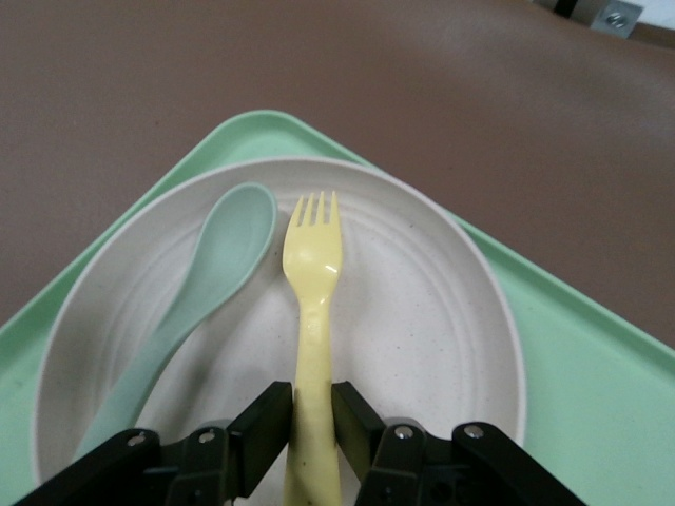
Can you tell how far the spoon at <200, 290> is from the camera? Not visible? Then just say "N/A". 182 mm
Estimate the camera's range to point <657, 428>. 167 mm
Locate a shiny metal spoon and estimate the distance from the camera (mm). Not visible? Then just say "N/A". N/A
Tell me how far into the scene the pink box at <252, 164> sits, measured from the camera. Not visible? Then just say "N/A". N/A
Let me know the depth of point <391, 281>. 196 mm
